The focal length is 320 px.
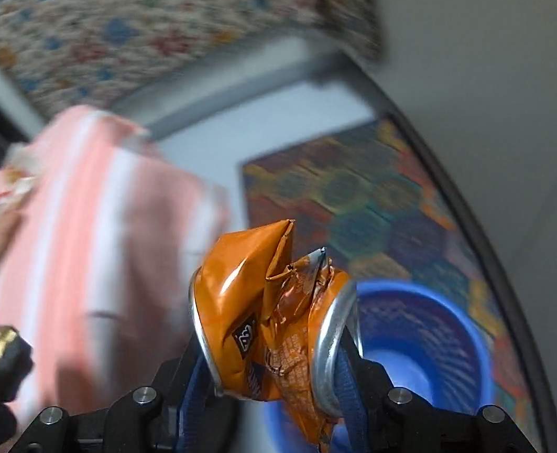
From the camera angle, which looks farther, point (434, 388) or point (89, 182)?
point (434, 388)

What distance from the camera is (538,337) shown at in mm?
365

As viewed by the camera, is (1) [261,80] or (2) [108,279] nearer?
(2) [108,279]

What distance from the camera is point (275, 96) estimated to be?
1.085 m

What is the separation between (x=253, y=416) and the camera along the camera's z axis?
545 mm

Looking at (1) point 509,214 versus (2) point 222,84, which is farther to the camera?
(2) point 222,84

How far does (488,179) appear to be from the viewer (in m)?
0.440

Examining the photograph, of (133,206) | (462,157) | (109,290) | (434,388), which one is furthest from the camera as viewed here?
(462,157)

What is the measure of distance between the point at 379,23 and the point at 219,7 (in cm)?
45.9

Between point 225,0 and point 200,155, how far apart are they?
1.659 feet

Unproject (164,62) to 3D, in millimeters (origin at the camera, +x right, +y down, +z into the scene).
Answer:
(-344, -511, 864)

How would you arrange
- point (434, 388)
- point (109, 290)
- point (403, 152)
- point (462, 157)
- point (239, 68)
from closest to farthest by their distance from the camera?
point (109, 290)
point (434, 388)
point (462, 157)
point (403, 152)
point (239, 68)

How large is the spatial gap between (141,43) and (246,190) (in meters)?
0.557

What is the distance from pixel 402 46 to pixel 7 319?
756 millimetres

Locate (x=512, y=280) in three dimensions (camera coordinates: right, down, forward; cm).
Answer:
(39.4, 8.1, 43.6)

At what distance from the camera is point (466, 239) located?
61.0cm

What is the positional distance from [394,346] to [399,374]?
0.053 meters

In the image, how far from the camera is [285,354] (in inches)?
3.86

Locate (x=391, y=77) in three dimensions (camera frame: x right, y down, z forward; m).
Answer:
(0.270, -0.360, 0.687)

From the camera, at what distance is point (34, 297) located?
0.213 meters

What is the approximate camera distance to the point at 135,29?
0.746m

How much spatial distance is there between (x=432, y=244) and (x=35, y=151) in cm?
76.7

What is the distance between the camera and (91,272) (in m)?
0.206
